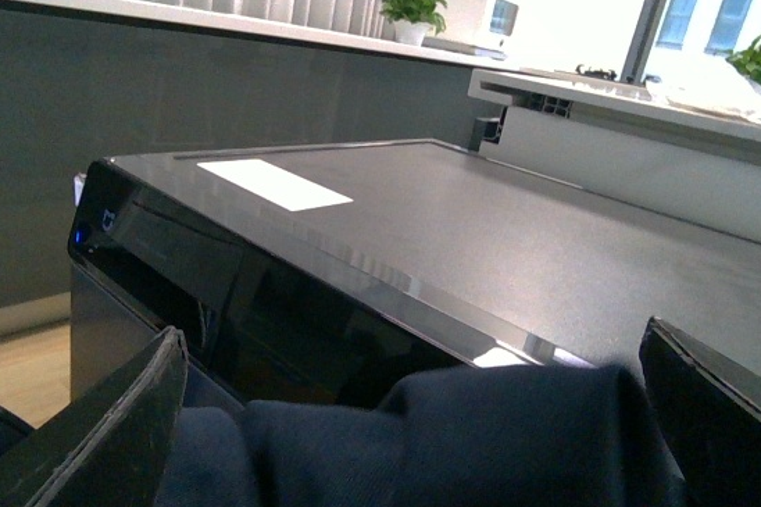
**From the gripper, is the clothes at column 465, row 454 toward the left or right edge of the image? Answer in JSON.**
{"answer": "right"}

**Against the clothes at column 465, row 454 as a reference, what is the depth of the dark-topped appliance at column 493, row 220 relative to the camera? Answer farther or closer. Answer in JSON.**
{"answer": "farther"}

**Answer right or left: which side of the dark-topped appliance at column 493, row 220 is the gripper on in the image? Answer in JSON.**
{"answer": "left"}

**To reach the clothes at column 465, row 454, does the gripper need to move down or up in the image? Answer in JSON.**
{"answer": "down"}

